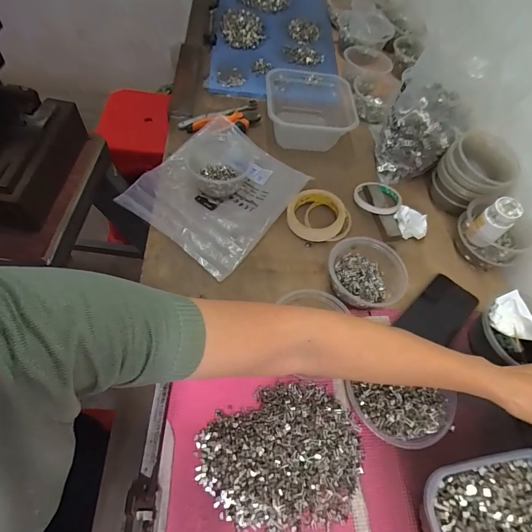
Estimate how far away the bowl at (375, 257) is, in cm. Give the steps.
Opposite edges: (328, 271), (407, 271)
Real span ~ 12.2 cm
Span in pixels = 407 - 328 = 79 px
Focal length ~ 340 px
Depth = focal length * real span / span in pixels = 340 * 12.2 / 79 = 52.5 cm
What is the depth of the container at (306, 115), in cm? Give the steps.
Opposite edges: (267, 109), (356, 109)
Real span ~ 18.0 cm
Span in pixels = 356 - 267 = 89 px
Depth = focal length * real span / span in pixels = 340 * 18.0 / 89 = 68.8 cm
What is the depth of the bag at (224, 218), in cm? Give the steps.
Opposite edges: (142, 174), (247, 255)
Real span ~ 23.3 cm
Span in pixels = sqrt((247 - 142)**2 + (255 - 174)**2) = 133 px
Depth = focal length * real span / span in pixels = 340 * 23.3 / 133 = 59.6 cm
